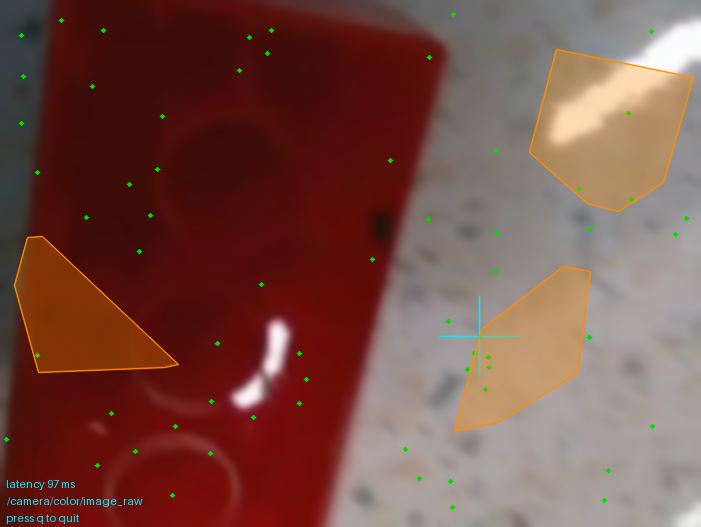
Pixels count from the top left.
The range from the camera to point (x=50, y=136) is 8.5 centimeters.
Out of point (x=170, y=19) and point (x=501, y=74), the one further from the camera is point (x=501, y=74).
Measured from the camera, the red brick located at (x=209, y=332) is 9.3 centimeters away.
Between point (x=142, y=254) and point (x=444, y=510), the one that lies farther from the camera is point (x=444, y=510).
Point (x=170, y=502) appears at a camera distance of 10.0 centimeters.
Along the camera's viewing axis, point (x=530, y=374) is 12.8 centimeters out.
